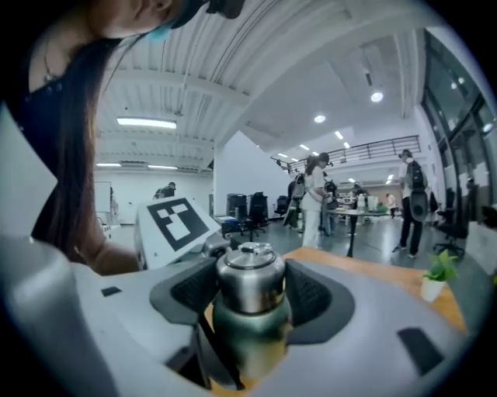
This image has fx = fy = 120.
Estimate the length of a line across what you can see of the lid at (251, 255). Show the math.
True span ≈ 4.3 cm
Edges: (225, 255), (275, 255)
Span in the image = 275 - 225 = 50 px
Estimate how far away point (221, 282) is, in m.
0.081
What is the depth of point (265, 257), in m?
0.092
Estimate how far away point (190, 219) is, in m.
0.124
